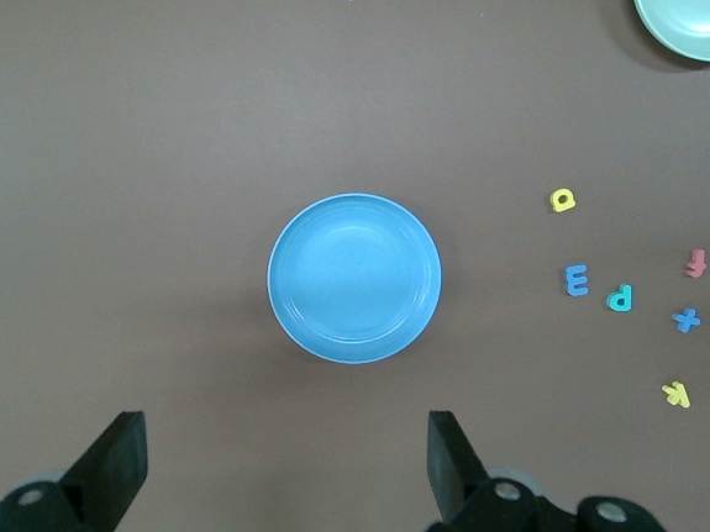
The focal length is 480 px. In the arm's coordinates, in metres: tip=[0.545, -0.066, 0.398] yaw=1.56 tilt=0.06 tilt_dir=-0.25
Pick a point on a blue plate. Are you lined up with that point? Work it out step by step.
Blue plate: pixel (355, 279)
Going straight down, the gripper lands at: (314, 246)
Offset right in the picture ≈ 0.046 m
Offset up in the picture ≈ -0.040 m
Picture right, in the arm's axes = (cos(yaw), sin(yaw)) = (cos(1.56), sin(1.56)) = (0.011, 1.000)
Picture up, in the arm's axes = (-sin(yaw), cos(yaw)) = (-1.000, 0.011)
Move = offset right × picture right + offset up × picture up = 0.046 × (0.011, 1.000) + (-0.040) × (-1.000, 0.011) = (0.041, 0.046) m
Goal = tip + move = (0.545, -0.066) + (0.041, 0.046) = (0.586, -0.020) m
Length of the move = √(0.041² + 0.046²) = 0.062 m
Lined up (within 0.02 m)? 0.062 ≥ 0.02, so no
